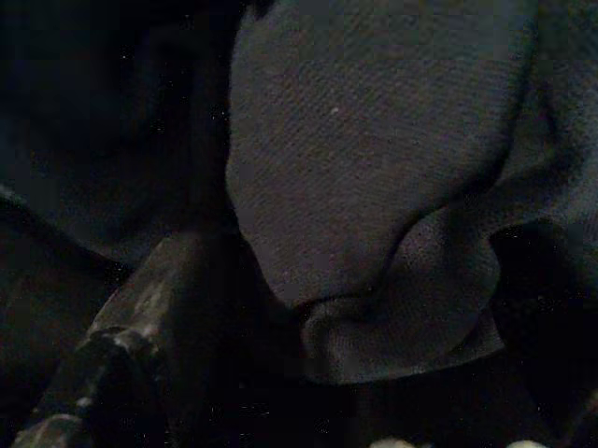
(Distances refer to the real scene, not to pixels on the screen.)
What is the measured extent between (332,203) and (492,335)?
0.052 m

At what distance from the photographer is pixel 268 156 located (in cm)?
7.2

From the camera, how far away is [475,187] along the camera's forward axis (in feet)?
0.235

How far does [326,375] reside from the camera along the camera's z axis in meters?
0.097

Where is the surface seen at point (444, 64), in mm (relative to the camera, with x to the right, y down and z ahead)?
(23, -25, 61)

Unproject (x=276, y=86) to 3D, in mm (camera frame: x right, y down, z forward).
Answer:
(-5, -23, 66)

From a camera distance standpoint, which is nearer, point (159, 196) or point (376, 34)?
point (376, 34)

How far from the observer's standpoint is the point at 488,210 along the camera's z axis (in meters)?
0.073

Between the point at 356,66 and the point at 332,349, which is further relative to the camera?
the point at 332,349

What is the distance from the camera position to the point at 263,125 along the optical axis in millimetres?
70

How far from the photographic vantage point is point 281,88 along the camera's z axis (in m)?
0.066

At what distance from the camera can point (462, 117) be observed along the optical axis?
6.3 centimetres

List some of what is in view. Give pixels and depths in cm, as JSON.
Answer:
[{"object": "black garment", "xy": [374, 187], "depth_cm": 7.0}]

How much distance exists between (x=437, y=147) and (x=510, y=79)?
0.60 inches

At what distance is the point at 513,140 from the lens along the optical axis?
0.225 ft

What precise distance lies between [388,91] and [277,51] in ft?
0.067

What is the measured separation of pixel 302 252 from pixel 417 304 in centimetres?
2.7

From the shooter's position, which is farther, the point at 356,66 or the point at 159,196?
the point at 159,196
